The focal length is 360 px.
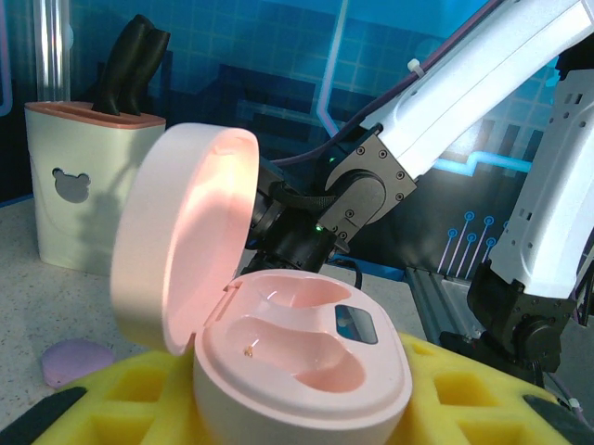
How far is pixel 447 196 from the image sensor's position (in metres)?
0.653

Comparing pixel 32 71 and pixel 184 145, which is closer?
pixel 184 145

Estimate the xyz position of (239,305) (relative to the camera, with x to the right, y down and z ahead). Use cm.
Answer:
(-1.2, 1.8, 7.8)

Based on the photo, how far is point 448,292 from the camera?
632mm

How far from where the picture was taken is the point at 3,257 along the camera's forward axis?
469 millimetres

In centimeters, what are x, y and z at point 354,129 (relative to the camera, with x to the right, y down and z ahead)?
(4.9, -7.9, 30.9)

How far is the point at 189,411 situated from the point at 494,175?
2.257 ft

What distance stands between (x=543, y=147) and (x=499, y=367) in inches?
8.60

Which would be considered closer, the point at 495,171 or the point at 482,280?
the point at 482,280

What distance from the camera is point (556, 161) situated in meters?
0.308

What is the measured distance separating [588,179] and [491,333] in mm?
168

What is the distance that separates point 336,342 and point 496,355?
14.87 inches

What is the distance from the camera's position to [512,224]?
1.146ft

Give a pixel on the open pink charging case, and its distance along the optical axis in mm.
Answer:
(297, 362), 69 mm

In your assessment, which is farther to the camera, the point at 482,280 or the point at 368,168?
the point at 482,280

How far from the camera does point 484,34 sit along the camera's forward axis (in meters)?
0.253

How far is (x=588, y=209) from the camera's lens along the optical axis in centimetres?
30.7

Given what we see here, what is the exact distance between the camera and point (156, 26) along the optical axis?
2.066 ft
